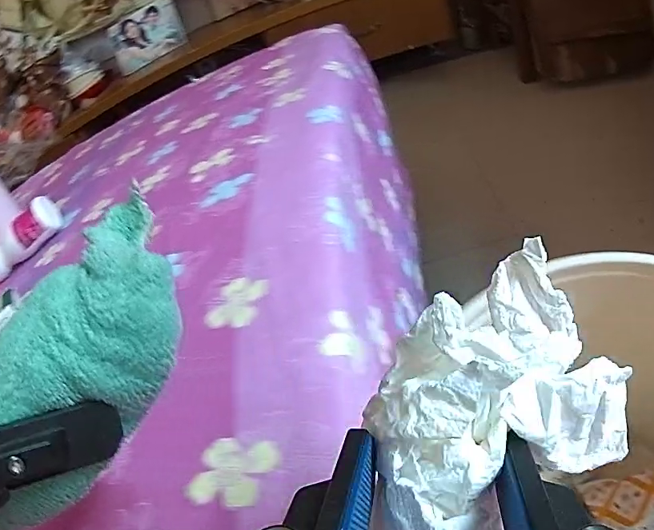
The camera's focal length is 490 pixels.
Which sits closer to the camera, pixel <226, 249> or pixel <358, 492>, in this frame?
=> Pixel <358, 492>
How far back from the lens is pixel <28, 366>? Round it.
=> 12 cm
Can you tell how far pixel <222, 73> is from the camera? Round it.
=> 73 cm
